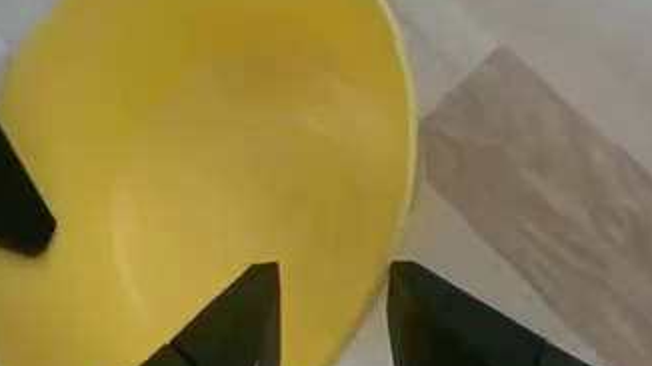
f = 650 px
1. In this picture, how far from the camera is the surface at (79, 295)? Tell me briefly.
Estimated at 0.171 meters.
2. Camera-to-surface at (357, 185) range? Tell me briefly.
Maybe 0.158 meters.
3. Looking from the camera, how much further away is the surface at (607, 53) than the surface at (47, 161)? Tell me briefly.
By about 0.030 meters.
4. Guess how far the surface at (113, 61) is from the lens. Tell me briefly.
0.171 meters.
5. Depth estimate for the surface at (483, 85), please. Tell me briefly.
The depth is 0.208 meters.
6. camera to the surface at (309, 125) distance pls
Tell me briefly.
About 0.168 meters from the camera.
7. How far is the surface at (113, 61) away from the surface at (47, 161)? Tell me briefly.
They're about 0.032 meters apart.
